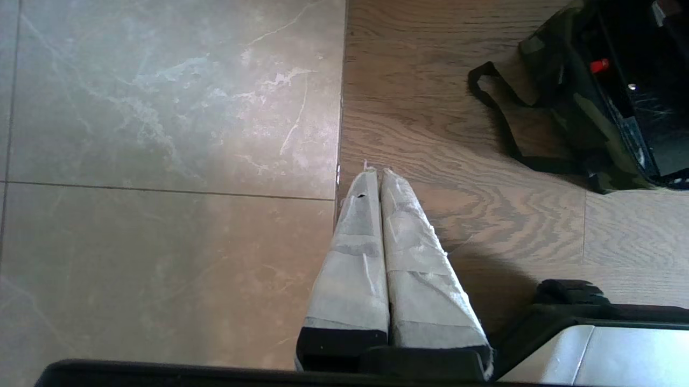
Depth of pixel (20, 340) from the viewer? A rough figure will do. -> 0.63 meters
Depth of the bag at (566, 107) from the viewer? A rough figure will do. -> 0.53 meters
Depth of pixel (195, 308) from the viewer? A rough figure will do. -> 0.60 meters
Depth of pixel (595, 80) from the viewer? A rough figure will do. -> 0.47 meters
